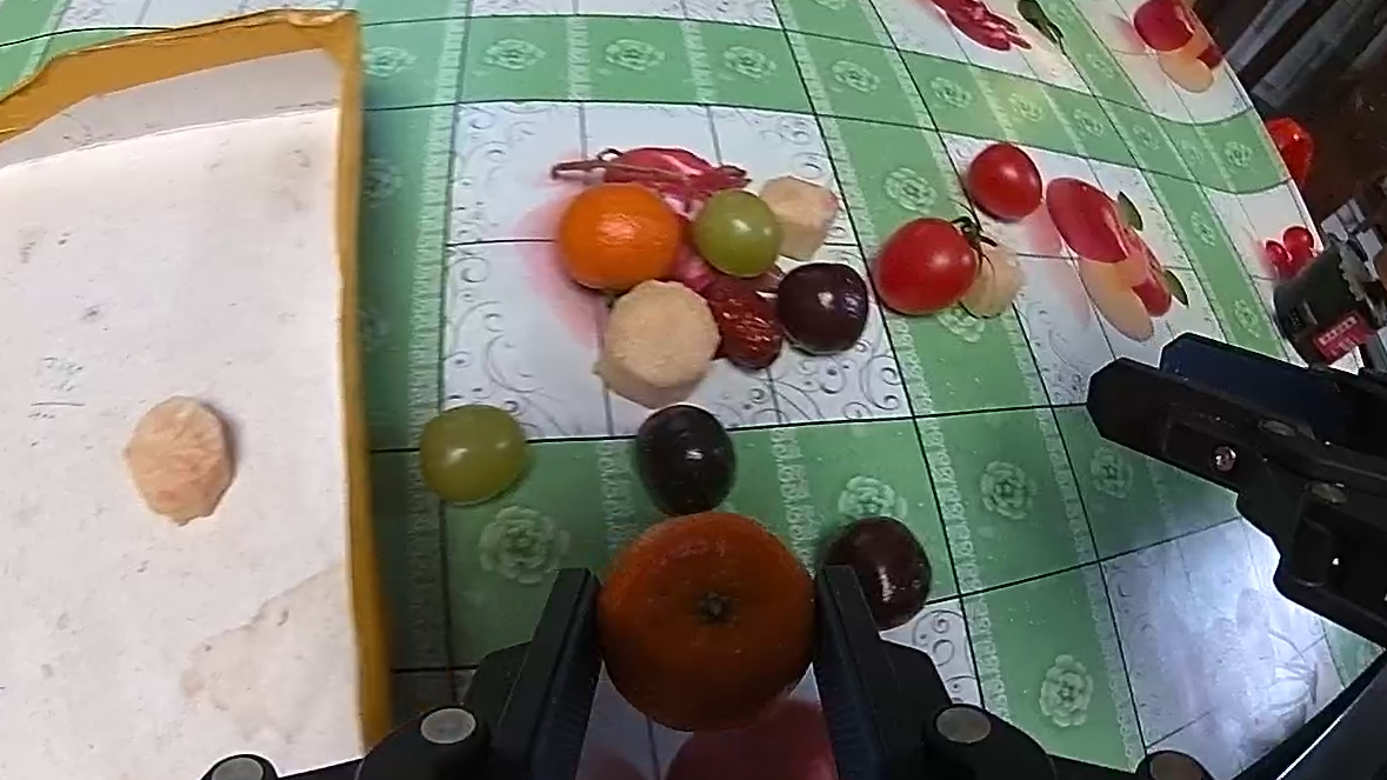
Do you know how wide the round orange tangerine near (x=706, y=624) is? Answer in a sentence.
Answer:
Edge to edge, the round orange tangerine near (x=706, y=624) spans 1.3 inches.
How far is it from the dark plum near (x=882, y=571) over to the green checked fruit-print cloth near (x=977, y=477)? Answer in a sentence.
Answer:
Between the dark plum near (x=882, y=571) and the green checked fruit-print cloth near (x=977, y=477), the distance is 2.5 inches.
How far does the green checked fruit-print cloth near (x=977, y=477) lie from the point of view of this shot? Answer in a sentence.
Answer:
The green checked fruit-print cloth near (x=977, y=477) lies at roughly 8.5 inches from the camera.
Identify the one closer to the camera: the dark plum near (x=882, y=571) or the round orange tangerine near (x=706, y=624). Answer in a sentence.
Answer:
Of the dark plum near (x=882, y=571) and the round orange tangerine near (x=706, y=624), the lower depth value goes to the round orange tangerine.
